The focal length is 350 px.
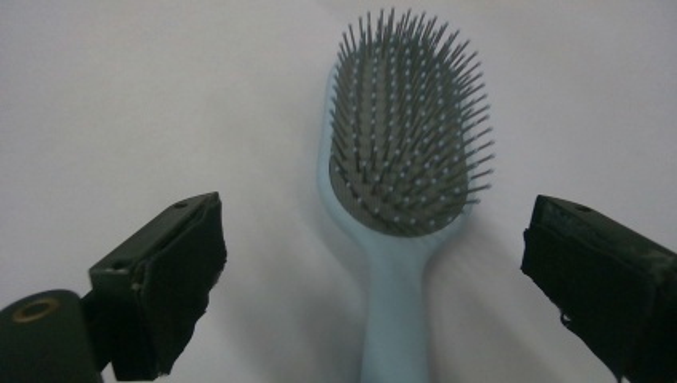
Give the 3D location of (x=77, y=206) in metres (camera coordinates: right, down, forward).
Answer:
(-0.116, 0.007, 0.153)

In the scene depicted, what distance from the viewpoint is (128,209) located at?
0.15 meters

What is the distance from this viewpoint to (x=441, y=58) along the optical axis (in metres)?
0.17

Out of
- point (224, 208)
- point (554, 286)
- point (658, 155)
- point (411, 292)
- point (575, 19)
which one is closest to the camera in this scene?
point (554, 286)

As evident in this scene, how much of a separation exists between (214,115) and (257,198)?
52mm

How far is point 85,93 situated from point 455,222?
19.3cm

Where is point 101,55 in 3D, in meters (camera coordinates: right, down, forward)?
(-0.129, -0.074, 0.187)

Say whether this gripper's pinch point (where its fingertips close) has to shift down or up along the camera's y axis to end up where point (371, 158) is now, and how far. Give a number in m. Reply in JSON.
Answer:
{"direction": "up", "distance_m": 0.020}

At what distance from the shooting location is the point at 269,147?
17.4 centimetres

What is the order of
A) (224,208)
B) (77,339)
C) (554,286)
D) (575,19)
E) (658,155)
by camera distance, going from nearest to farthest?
(77,339) → (554,286) → (224,208) → (658,155) → (575,19)

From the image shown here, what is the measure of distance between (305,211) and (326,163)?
26 mm

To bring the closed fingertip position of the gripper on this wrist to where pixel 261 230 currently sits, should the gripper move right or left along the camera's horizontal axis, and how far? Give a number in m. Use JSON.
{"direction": "left", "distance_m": 0.043}

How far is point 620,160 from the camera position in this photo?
0.623ft

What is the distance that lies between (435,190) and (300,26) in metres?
0.14

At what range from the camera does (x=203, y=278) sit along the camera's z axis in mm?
78

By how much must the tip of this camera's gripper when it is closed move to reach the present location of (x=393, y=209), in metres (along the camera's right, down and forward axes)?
(0.014, 0.001, 0.029)

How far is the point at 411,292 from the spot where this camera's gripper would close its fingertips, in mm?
44

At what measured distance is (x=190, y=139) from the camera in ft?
0.56

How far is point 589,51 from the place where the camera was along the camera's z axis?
0.22 metres

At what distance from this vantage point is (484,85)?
0.20 metres

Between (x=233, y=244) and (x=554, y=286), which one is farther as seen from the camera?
(x=233, y=244)

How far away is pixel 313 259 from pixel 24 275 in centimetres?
11.8

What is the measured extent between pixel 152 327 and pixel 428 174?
0.372ft

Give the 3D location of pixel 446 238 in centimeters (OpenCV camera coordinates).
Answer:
(4.5, 2.0, 14.3)

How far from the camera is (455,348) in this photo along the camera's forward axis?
14.4 cm

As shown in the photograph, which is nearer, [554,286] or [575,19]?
[554,286]

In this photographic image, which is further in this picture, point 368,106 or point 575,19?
point 575,19
